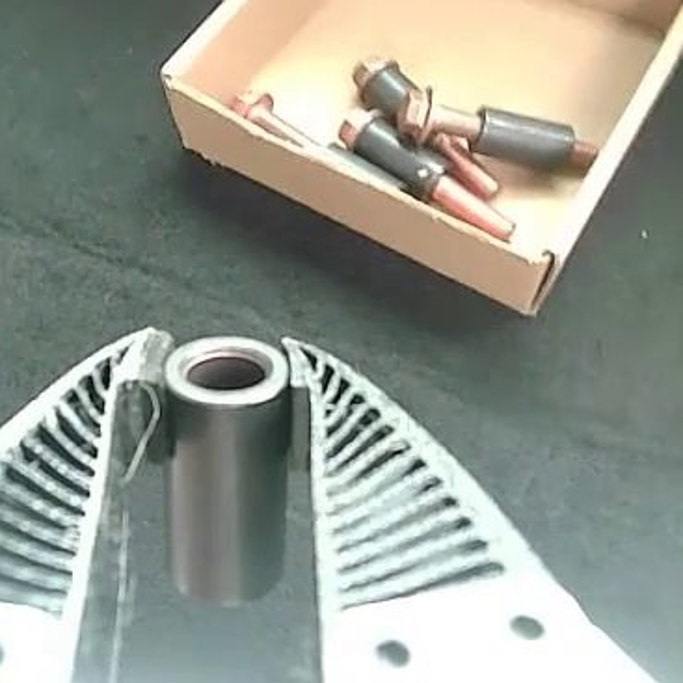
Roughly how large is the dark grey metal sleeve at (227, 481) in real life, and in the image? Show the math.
Actual size ~ 4.1 cm
Endpoints: (227, 337), (227, 603)
Apparent size = 603 - 337 = 266 px
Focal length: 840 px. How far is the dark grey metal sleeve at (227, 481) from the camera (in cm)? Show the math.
Distance from the camera = focal length * actual size / apparent size = 840 * 4.1 / 266 = 12.9 cm
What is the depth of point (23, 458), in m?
0.100
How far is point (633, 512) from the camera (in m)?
0.258
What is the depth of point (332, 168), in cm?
29.8
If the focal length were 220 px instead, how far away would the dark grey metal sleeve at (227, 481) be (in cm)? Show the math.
Distance from the camera = focal length * actual size / apparent size = 220 * 4.1 / 266 = 3.4 cm
